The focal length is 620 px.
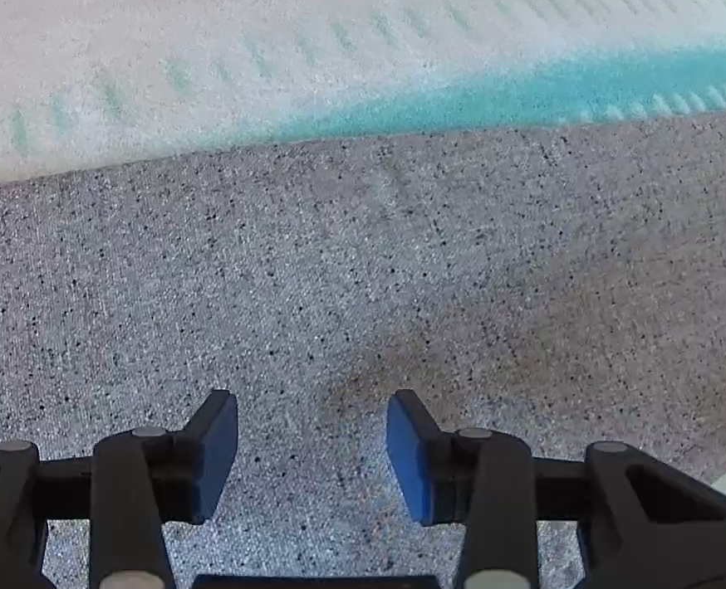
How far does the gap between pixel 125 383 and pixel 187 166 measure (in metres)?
0.080

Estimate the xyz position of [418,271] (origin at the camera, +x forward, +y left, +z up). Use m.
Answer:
(0.209, -0.019, 0.008)

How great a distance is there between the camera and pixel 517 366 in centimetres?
20.5

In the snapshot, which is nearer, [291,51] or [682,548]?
[682,548]

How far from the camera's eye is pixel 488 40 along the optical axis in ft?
0.885

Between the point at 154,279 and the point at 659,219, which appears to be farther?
the point at 659,219

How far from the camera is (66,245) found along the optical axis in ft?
0.618

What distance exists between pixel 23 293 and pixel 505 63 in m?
0.221

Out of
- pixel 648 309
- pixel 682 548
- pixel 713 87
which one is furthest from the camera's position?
pixel 713 87

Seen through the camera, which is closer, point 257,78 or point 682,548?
point 682,548

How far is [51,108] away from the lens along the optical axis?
0.707ft

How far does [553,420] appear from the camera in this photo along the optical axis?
0.200 m

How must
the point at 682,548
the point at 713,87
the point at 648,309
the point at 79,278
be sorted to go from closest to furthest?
the point at 682,548
the point at 79,278
the point at 648,309
the point at 713,87

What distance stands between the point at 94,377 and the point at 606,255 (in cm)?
18.8

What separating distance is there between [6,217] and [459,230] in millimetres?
159

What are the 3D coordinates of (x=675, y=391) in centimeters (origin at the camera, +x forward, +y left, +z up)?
(21.3, -11.9, -3.8)

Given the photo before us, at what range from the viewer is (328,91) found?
0.796 ft

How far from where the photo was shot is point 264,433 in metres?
0.181

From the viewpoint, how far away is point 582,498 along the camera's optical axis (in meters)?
0.095

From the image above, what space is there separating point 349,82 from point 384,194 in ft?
0.202

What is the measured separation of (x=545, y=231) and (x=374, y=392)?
0.091m

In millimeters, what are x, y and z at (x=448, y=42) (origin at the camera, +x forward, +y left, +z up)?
(266, -40, 114)

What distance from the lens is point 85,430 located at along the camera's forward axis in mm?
168
